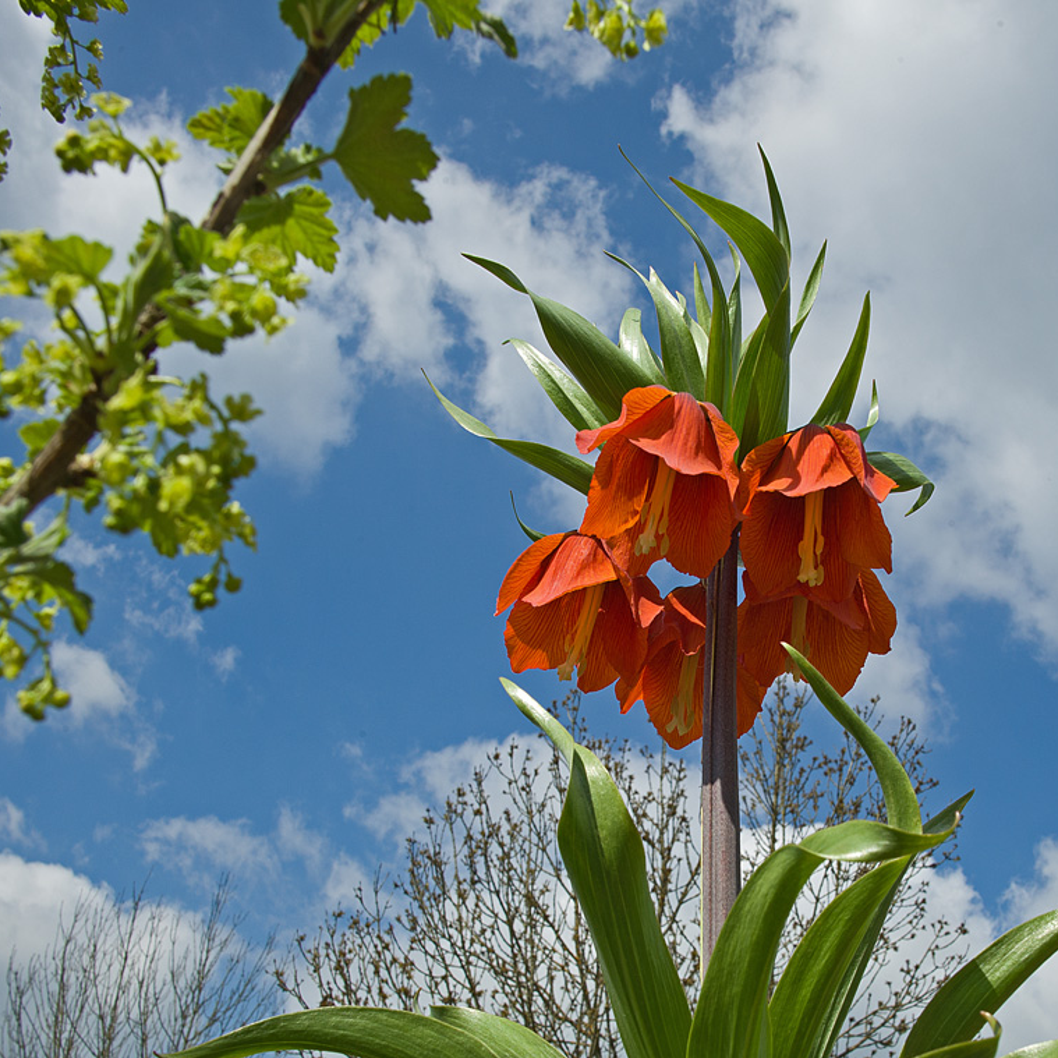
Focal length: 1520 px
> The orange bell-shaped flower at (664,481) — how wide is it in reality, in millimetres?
48 mm.
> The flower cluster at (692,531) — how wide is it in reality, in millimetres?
128 mm.
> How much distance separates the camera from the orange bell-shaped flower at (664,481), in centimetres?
48.1 cm.
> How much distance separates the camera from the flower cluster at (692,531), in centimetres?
48.7 cm.
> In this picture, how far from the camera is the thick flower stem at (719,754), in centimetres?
46.8 cm.
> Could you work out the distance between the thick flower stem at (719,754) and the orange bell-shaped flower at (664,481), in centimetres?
8.9 cm.
